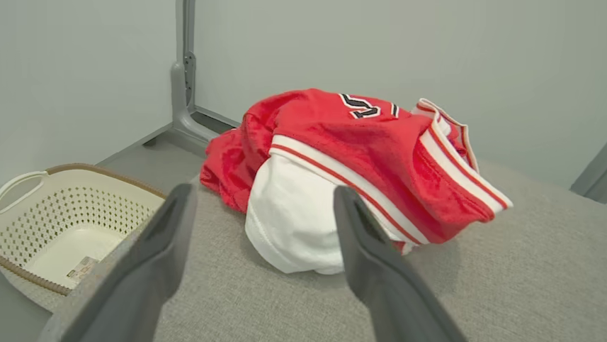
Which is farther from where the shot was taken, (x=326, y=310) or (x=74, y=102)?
(x=74, y=102)

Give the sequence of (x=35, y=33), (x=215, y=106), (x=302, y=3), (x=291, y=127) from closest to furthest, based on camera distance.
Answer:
1. (x=291, y=127)
2. (x=35, y=33)
3. (x=302, y=3)
4. (x=215, y=106)

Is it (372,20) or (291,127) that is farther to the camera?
(372,20)

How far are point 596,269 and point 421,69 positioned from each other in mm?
507

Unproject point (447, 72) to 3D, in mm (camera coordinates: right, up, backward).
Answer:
(286, 196, -741)

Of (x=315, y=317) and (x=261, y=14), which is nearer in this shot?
(x=315, y=317)

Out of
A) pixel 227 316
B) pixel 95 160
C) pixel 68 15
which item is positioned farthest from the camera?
pixel 95 160

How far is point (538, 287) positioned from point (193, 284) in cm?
28.6

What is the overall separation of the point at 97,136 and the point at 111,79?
124mm

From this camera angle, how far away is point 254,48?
869 millimetres

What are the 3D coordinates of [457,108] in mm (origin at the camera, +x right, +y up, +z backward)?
(314, 129, -763)

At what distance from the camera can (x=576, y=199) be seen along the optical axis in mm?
462

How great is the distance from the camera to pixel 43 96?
529mm

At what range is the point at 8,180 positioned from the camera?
1.690 ft

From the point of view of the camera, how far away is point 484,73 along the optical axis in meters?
0.719

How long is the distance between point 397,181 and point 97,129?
2.138ft

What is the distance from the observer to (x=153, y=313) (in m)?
0.069

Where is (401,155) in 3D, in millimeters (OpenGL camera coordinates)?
(65, 10, -245)

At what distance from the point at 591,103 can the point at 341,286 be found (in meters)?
0.665

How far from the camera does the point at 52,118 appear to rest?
557 mm

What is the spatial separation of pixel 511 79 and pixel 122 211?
2.546ft

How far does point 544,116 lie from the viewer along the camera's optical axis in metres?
0.716

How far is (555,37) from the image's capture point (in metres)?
0.653
